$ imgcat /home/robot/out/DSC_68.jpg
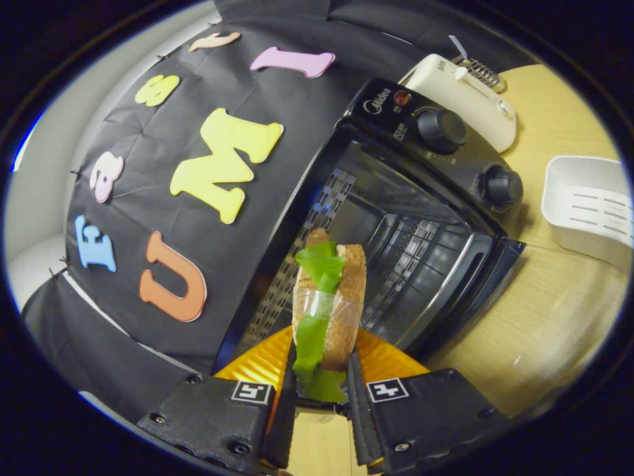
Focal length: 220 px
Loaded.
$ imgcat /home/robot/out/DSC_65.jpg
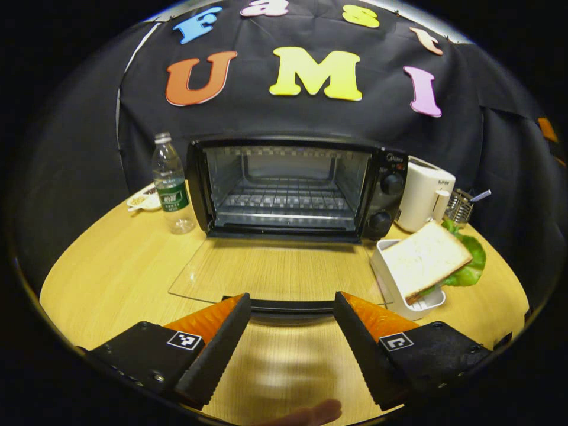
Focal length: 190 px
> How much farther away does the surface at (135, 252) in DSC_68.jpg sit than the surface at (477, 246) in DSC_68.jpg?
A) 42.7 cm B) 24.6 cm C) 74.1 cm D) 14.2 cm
A)
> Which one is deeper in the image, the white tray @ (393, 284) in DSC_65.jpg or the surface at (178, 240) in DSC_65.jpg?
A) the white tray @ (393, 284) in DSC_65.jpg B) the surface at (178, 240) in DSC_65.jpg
B)
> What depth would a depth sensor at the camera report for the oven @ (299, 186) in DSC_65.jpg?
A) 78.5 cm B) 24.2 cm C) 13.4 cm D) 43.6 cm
D)
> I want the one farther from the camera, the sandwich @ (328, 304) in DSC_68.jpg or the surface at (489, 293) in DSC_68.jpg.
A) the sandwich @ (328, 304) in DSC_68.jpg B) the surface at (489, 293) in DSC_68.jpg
B)
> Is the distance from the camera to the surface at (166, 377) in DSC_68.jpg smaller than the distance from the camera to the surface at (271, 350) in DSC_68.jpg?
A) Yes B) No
B)
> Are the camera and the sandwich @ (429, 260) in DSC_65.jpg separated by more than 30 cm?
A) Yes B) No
B)
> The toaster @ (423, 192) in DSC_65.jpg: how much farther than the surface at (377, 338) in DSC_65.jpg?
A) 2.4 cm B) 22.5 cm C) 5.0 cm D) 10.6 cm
B)
